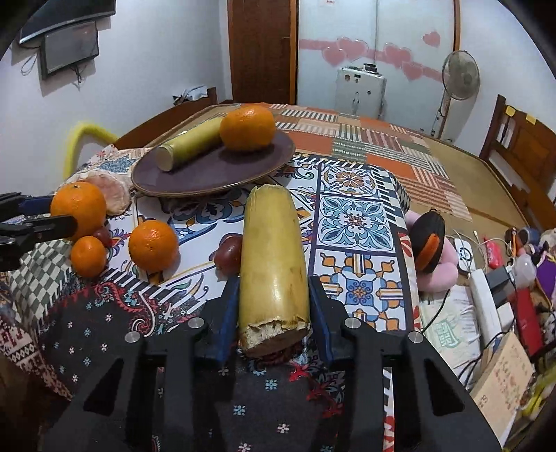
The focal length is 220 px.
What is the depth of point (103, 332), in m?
0.101
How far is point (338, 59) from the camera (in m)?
1.394
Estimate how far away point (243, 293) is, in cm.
10.2
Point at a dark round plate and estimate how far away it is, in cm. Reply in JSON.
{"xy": [219, 170], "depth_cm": 22.7}
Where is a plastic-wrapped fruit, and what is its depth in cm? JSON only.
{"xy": [228, 253], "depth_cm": 13.9}
